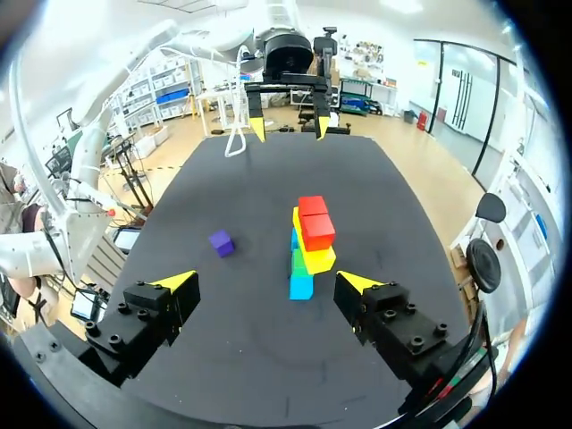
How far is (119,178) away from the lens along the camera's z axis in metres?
2.05

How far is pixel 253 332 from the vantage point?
218 millimetres

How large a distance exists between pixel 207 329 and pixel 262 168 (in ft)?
1.32

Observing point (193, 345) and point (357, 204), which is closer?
point (193, 345)

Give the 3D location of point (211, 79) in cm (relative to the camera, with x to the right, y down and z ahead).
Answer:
(-136.7, -282.7, 327.4)

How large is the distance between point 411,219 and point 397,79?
4.89 meters

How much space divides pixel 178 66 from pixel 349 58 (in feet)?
12.31

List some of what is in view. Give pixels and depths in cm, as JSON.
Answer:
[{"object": "purple cube", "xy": [222, 242], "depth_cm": 29.9}]

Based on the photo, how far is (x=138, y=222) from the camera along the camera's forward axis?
1093mm

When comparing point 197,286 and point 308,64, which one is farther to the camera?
point 308,64

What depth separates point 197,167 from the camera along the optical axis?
532 mm

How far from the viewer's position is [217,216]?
1.251ft

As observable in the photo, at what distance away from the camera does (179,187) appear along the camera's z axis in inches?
18.34

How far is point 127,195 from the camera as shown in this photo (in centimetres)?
172.9

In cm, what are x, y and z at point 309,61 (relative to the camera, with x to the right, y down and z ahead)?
(5.2, -21.4, 21.1)

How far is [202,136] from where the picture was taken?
2.66 m

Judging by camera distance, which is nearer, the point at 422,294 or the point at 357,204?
the point at 422,294

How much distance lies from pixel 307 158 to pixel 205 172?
0.978ft
